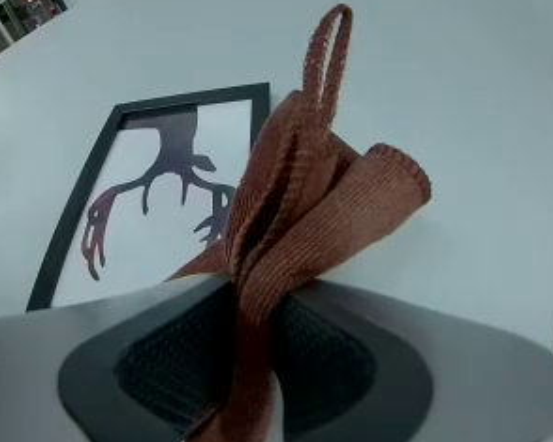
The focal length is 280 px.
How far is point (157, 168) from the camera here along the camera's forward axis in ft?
0.64

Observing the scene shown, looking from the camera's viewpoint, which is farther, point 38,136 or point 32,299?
point 38,136

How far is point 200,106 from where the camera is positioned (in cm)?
21.8

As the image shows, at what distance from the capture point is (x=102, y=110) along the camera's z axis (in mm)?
248

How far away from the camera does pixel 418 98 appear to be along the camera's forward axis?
0.20 m

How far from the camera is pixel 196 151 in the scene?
19.7 cm

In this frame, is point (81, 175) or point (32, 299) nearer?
point (32, 299)

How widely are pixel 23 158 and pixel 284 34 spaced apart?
1.056 ft

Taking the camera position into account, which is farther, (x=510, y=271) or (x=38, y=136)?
(x=38, y=136)

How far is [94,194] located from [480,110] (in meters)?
0.31

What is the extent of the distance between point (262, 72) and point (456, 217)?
20.3 centimetres

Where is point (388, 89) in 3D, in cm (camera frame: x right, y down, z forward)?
(9.7, -10.7, 21.3)

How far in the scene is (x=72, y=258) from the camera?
170 mm

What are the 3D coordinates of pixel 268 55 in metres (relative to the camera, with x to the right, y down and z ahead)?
(-0.007, -0.167, 0.254)

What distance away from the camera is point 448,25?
0.26 meters

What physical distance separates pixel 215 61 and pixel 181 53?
0.180 ft

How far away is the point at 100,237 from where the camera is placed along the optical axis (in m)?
0.17
